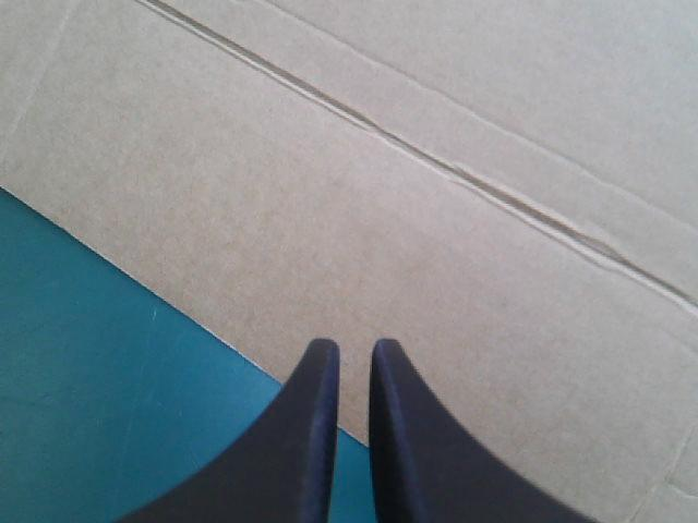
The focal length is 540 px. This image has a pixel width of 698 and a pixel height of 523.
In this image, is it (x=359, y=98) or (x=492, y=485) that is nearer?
(x=492, y=485)

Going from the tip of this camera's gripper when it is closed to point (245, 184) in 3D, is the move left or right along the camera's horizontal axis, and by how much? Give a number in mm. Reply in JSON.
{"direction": "left", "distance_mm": 45}

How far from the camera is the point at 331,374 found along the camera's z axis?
100 mm

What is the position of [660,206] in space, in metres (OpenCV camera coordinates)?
(0.122, -0.012, 0.211)

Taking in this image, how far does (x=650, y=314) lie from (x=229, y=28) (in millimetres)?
213

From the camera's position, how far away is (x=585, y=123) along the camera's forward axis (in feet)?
0.73

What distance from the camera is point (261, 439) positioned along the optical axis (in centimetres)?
7.9

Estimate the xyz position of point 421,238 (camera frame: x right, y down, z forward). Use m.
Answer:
(0.029, 0.001, 0.214)

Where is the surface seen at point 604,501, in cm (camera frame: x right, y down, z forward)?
(8.9, 9.2, 18.8)

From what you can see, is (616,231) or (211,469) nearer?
(211,469)

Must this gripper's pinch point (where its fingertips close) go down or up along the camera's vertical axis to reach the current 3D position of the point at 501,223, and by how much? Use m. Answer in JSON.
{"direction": "up", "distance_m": 0.037}

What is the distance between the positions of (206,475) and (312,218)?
0.16 metres

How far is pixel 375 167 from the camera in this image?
0.22 m

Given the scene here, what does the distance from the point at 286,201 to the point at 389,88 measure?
6.7cm

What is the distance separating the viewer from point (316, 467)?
7.2 cm

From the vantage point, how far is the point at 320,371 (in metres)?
0.10

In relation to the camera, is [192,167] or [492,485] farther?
[192,167]

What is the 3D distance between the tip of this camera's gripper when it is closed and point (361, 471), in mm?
93

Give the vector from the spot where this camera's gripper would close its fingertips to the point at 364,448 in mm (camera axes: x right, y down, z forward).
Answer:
(5, 46, 77)

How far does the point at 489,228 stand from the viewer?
215mm

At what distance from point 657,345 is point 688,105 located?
10.0 cm

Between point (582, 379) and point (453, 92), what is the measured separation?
0.412 ft

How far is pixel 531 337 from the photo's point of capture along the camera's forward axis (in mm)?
203

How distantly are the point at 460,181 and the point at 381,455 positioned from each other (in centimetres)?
14.5

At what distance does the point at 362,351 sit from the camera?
207mm
